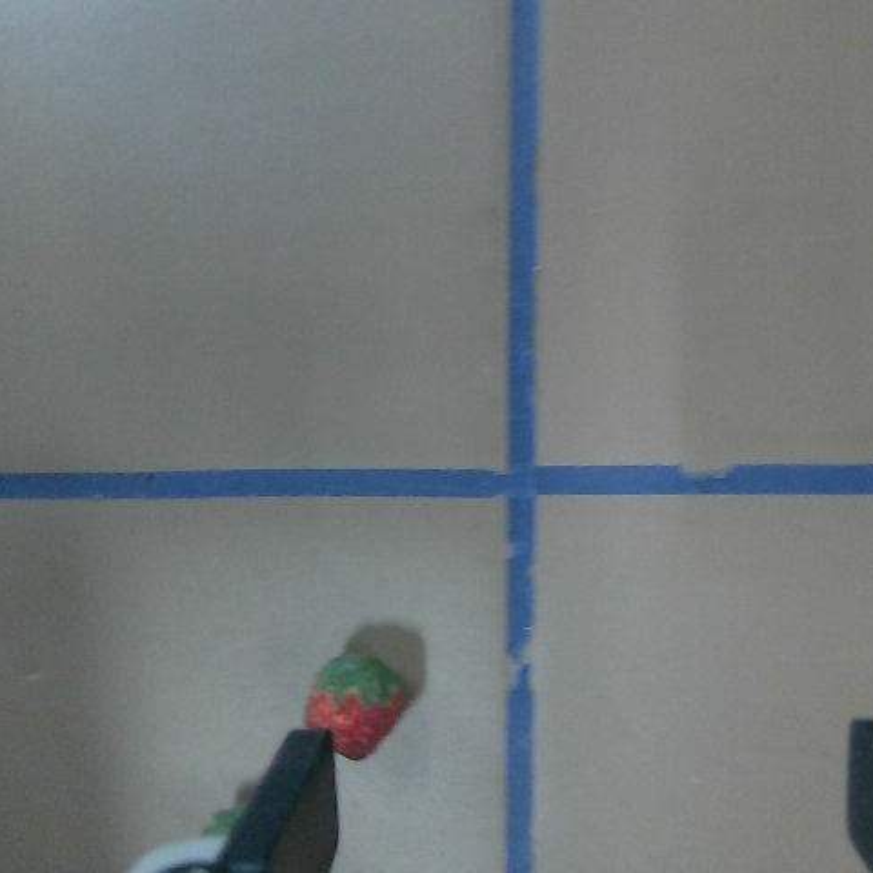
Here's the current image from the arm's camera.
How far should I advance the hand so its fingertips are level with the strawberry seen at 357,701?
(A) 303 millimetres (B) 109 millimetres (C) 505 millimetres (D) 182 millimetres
(B)
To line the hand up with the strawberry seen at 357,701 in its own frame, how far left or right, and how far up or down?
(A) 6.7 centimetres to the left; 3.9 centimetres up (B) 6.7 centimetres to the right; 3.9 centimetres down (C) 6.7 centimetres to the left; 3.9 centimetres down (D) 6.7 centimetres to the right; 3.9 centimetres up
(C)
